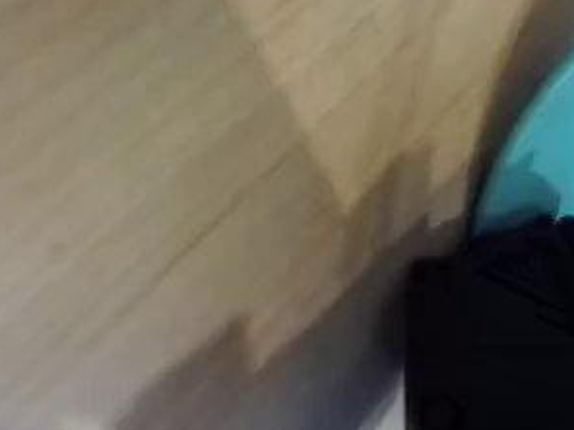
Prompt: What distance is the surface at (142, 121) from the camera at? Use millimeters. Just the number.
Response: 80

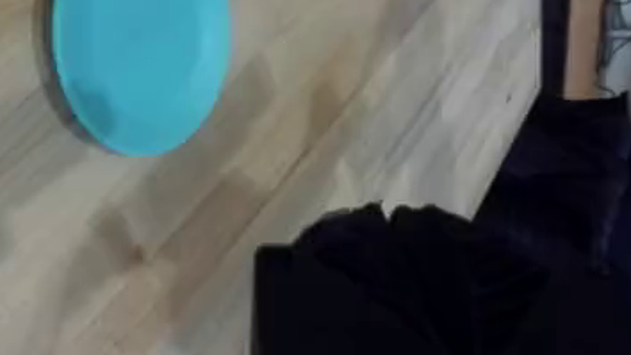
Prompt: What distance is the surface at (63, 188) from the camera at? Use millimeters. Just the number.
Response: 275

